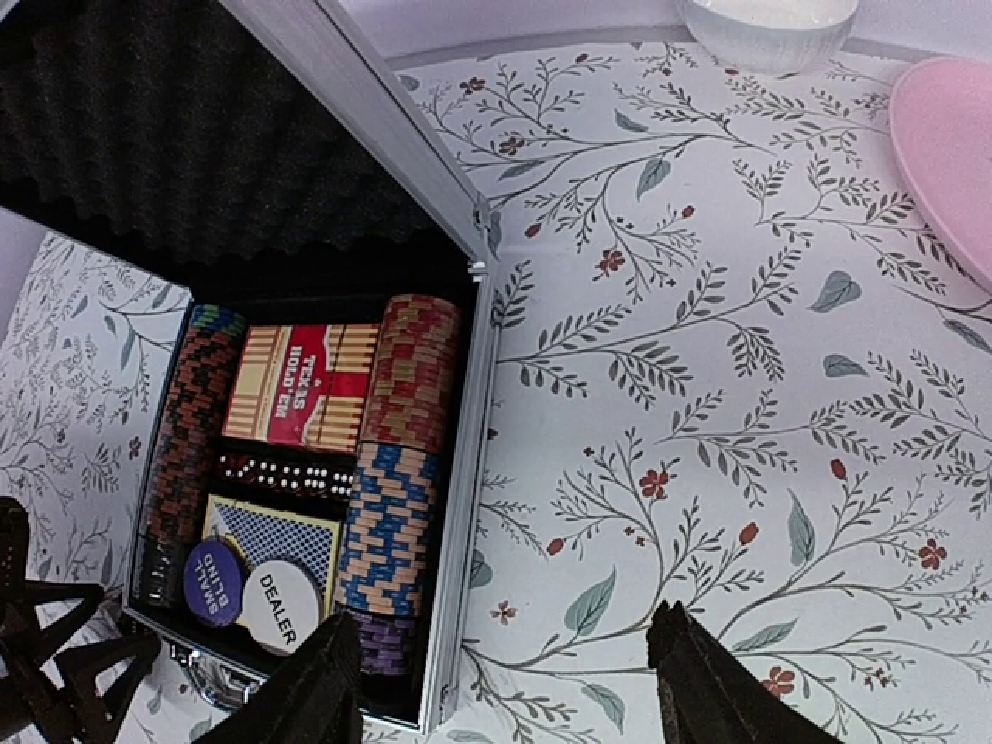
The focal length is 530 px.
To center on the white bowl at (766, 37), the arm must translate right.
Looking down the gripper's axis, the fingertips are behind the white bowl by 210 millimeters.
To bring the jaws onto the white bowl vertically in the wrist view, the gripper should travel 154 millimeters up.
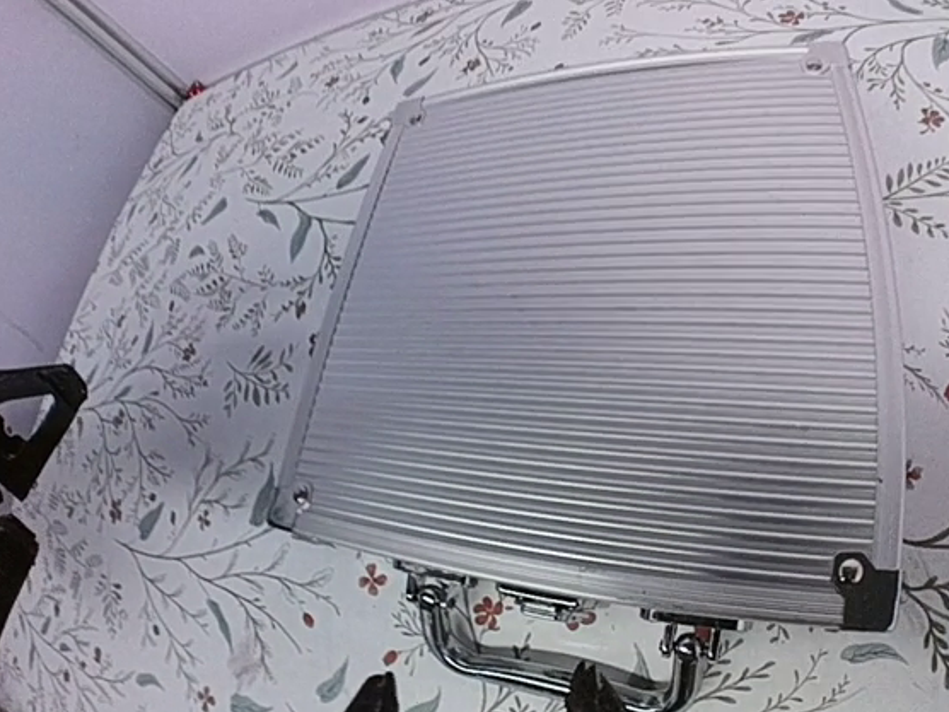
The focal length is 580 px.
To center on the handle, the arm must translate left.
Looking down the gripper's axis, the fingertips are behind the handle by 91 millimeters.
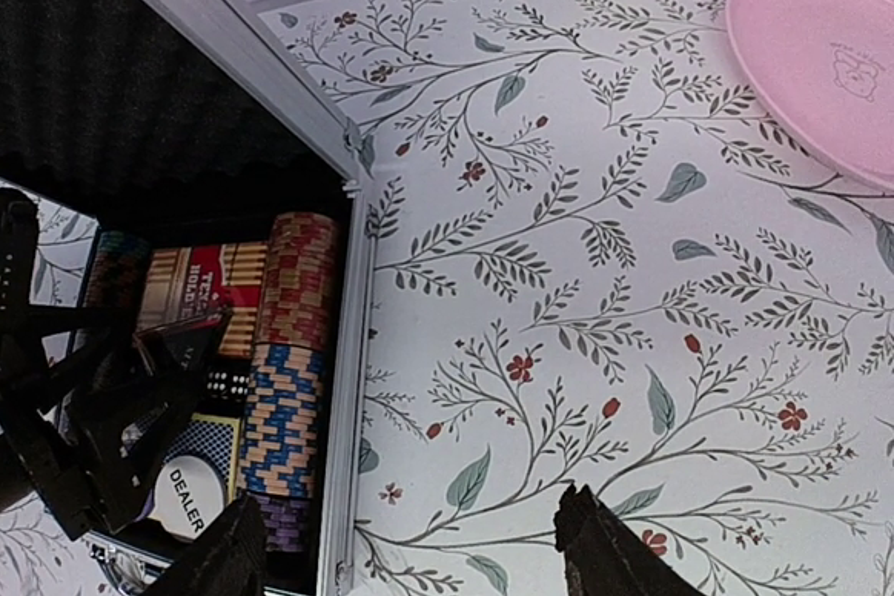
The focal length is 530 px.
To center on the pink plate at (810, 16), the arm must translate right.
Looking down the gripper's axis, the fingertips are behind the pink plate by 233 millimeters.
